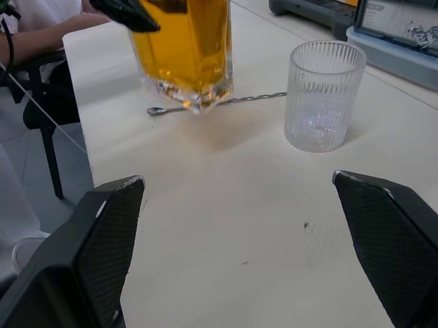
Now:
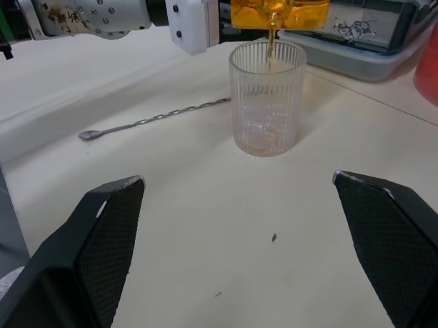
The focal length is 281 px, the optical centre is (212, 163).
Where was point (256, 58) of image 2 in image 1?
[315, 58]
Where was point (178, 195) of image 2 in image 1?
[225, 174]
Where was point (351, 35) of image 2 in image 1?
[425, 41]
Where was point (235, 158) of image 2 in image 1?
[282, 150]
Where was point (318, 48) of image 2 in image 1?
[386, 51]
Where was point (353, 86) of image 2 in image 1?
[418, 94]
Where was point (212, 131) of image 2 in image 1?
[265, 122]
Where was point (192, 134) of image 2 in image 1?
[246, 123]
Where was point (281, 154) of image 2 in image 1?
[328, 152]
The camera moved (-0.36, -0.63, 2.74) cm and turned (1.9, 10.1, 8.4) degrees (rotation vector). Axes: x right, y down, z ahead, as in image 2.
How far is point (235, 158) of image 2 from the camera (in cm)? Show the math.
Same point in image 1: (282, 150)
Lens distortion: small
Without the rotation = (282, 150) rotated by (-1.9, -10.1, -8.4) degrees = (229, 153)
Parallax in x = 229 - 235 = -6 px, too small to triangulate
Depth ≈ 28.6 cm
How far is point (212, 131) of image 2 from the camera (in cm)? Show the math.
Same point in image 1: (265, 122)
Lens distortion: small
Without the rotation = (265, 122) rotated by (-1.9, -10.1, -8.4) degrees = (209, 128)
Parallax in x = 209 - 212 = -3 px, too small to triangulate
Depth ≈ 31.8 cm
